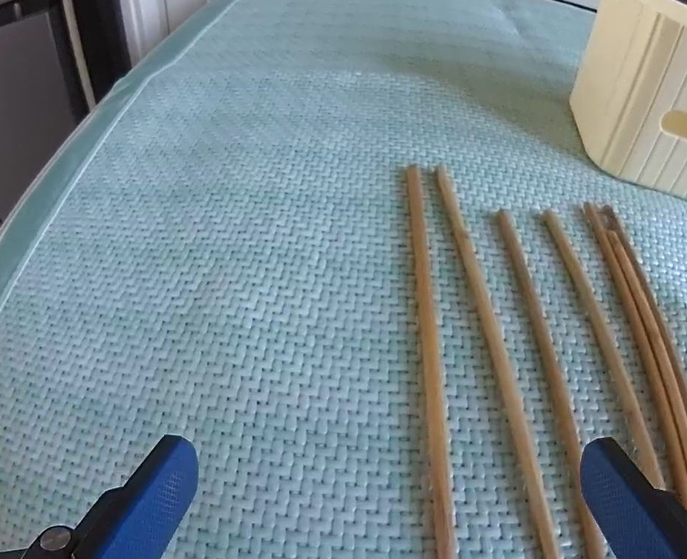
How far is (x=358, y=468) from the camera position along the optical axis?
15.3 centimetres

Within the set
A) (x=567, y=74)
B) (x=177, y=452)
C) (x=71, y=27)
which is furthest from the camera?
(x=71, y=27)

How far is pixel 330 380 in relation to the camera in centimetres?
17.7

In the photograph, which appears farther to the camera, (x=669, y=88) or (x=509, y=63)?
(x=509, y=63)

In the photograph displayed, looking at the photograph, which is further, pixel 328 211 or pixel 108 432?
pixel 328 211

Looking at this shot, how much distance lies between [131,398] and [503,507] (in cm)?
15.0

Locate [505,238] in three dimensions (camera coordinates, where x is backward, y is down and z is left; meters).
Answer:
(-0.228, -0.022, -0.084)

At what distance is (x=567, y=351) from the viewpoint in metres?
0.185

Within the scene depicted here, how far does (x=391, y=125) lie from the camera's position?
30.2 cm

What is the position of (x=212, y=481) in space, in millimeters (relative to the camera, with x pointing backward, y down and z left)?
(-149, 71, 48)

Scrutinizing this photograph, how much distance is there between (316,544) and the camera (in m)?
0.134

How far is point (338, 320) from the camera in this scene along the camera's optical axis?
0.645 ft

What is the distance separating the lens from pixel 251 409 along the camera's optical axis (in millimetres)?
168

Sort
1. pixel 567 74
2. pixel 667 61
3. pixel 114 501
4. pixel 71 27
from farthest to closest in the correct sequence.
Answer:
1. pixel 71 27
2. pixel 567 74
3. pixel 667 61
4. pixel 114 501

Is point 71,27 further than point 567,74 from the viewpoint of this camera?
Yes

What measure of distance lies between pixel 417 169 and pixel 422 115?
7.5cm

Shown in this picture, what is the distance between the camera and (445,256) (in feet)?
0.726

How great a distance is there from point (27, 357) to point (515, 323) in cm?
22.9

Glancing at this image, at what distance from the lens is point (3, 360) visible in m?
0.176

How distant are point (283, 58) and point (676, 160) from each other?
1.079 feet

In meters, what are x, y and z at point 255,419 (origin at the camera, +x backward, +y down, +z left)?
(-0.165, 0.052, 0.034)

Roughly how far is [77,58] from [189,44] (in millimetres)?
453

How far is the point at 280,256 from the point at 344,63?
9.13 inches
